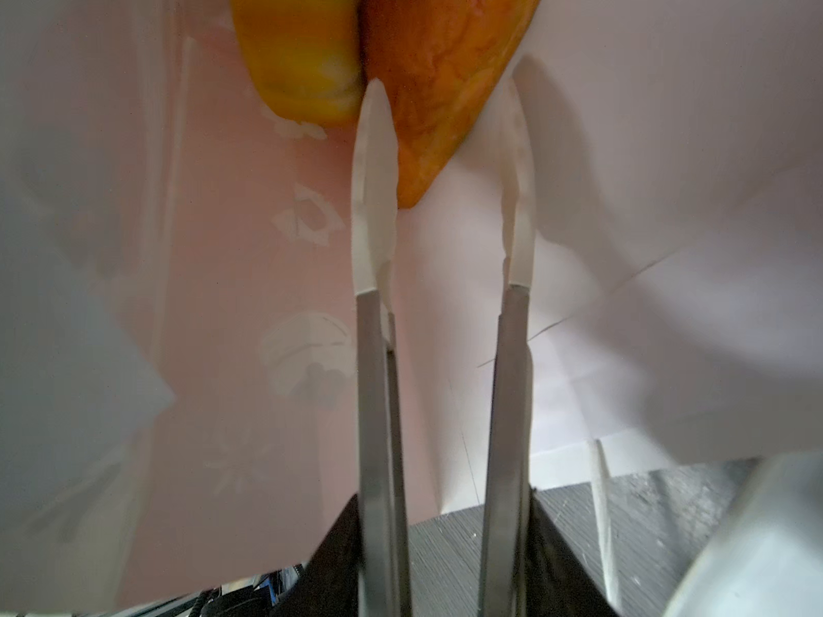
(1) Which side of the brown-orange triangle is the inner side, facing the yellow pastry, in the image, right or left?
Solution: left
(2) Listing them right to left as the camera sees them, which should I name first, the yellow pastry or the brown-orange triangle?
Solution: the brown-orange triangle
